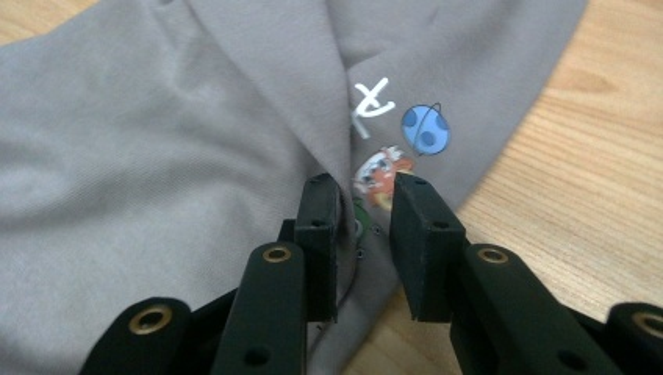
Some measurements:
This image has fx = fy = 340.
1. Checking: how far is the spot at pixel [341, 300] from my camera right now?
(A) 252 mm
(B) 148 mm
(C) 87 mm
C
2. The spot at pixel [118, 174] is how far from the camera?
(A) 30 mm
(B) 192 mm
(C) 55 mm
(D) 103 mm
D
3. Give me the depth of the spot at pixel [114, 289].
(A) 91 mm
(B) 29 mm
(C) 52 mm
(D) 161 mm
A
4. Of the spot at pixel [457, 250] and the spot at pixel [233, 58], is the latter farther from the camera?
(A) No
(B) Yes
B
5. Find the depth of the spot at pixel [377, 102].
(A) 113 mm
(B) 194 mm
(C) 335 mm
A
